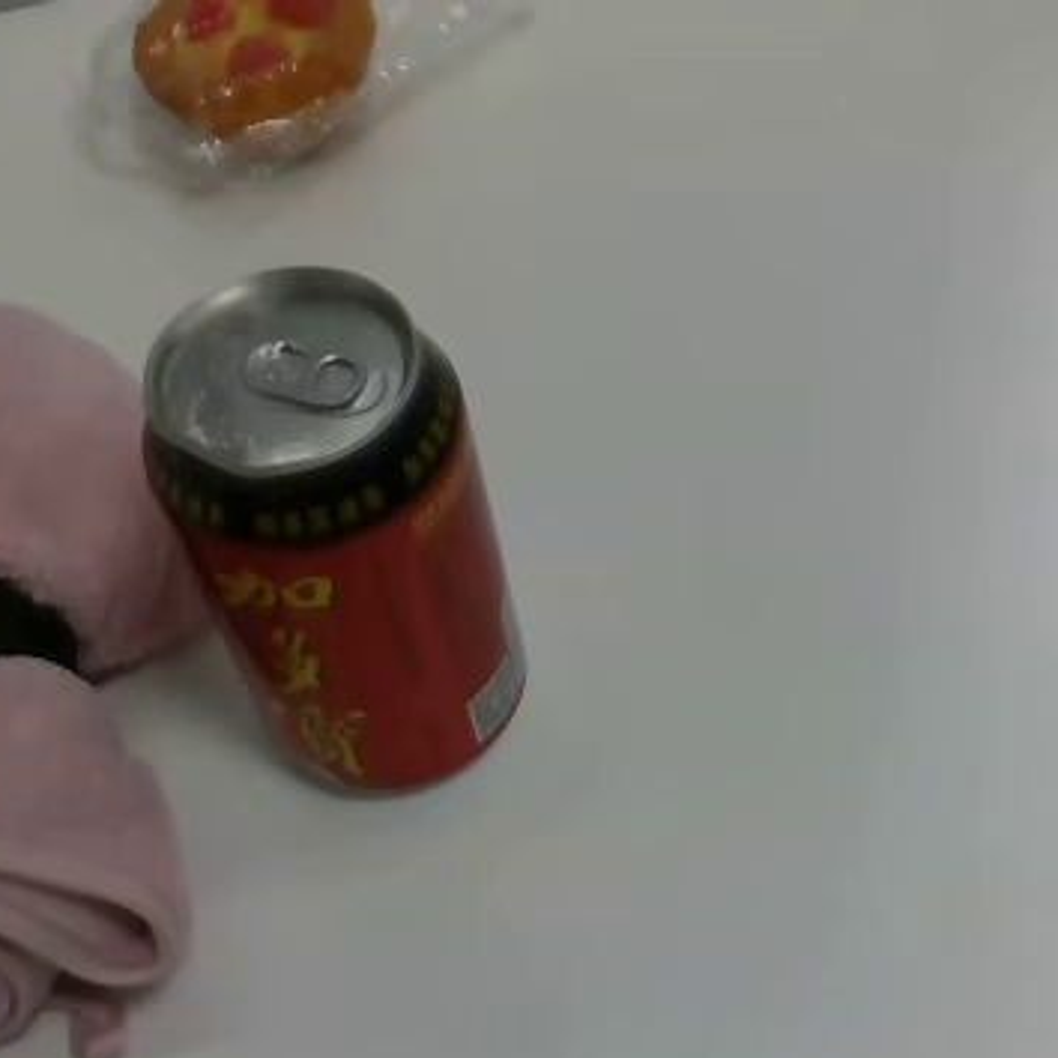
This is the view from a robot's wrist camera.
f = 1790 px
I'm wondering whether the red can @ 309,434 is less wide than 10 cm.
yes

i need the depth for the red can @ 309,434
12.1 in

